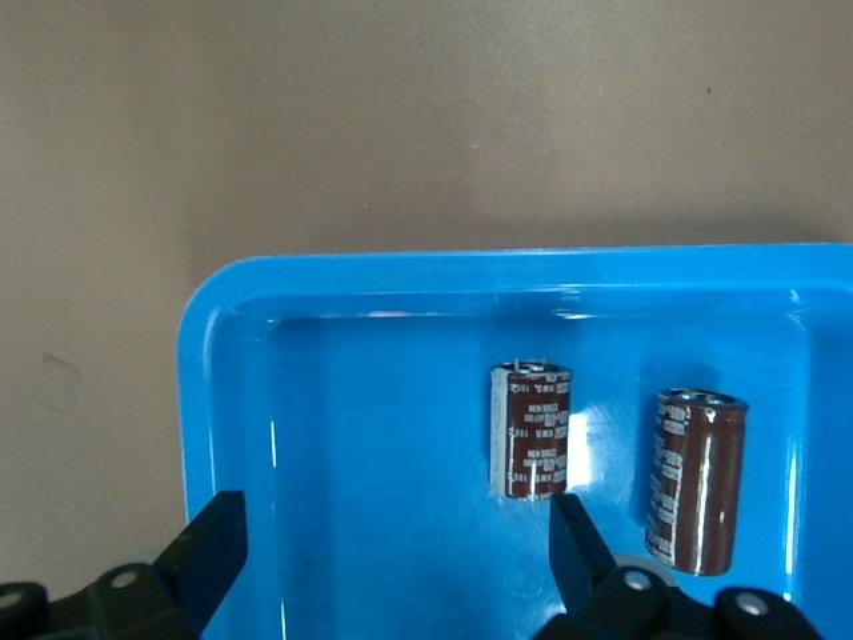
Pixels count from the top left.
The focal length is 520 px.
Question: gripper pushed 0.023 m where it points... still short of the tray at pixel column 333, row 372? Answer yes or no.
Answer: yes

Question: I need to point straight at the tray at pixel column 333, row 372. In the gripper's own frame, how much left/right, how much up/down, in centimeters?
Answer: It's 3.0 cm left and 3.8 cm up.

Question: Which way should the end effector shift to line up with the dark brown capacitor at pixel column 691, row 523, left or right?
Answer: Right.

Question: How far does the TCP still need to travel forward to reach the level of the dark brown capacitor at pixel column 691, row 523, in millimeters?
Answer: Roughly 16 mm ahead of the tips.

